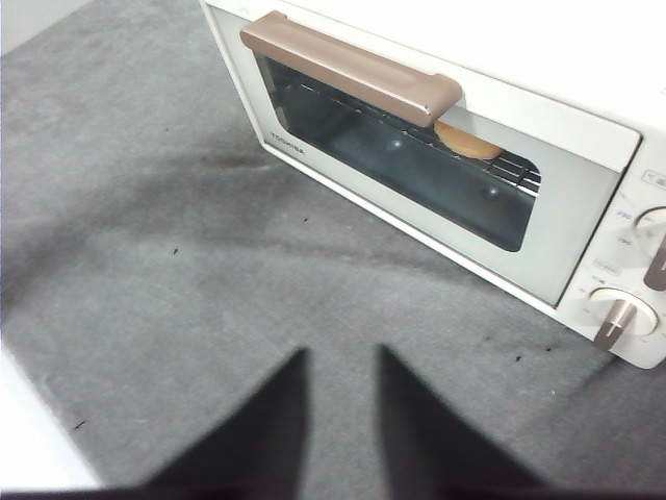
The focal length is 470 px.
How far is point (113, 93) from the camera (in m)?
0.595
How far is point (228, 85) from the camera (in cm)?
56.5
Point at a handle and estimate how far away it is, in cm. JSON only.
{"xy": [417, 96], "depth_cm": 21.8}
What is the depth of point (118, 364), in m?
0.388
